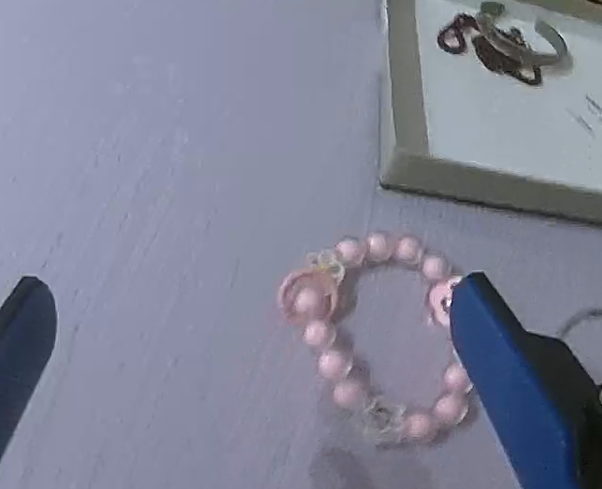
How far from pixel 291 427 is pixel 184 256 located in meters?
0.08

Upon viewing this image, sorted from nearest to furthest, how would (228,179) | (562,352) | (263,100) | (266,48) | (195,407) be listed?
(562,352) < (195,407) < (228,179) < (263,100) < (266,48)

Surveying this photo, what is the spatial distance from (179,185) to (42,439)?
0.12 meters

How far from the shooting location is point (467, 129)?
294 mm

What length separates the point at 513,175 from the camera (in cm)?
24.7

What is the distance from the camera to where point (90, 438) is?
18.1cm

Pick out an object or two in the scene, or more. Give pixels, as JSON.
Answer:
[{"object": "grey tray", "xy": [401, 67]}, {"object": "pink bead bracelet", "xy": [373, 352]}]

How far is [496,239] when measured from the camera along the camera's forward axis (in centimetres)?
25.8

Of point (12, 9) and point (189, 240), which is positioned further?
point (12, 9)

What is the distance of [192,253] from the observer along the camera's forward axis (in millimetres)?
229

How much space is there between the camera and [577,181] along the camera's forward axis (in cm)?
28.7

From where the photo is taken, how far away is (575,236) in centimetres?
26.7

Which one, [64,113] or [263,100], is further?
[263,100]

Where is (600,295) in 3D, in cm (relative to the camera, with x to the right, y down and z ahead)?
(14.3, 3.0, 24.9)

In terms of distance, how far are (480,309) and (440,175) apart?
154mm

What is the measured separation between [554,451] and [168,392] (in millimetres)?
149

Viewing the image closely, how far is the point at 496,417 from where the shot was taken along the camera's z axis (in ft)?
0.32

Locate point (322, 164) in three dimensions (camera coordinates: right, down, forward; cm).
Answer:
(1.0, -3.7, 26.7)
